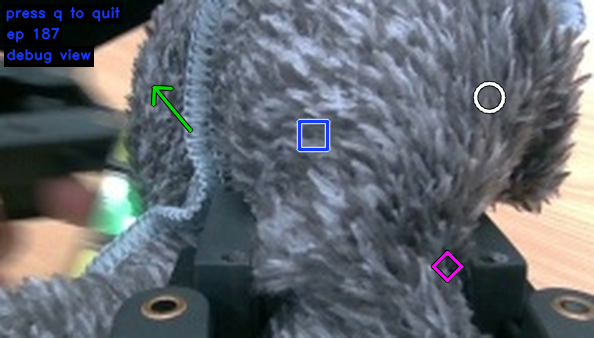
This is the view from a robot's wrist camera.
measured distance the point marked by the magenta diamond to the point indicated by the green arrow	0.07 meters.
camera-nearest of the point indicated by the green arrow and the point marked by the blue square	The point marked by the blue square.
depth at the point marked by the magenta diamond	0.07 meters.
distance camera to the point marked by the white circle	0.08 meters.
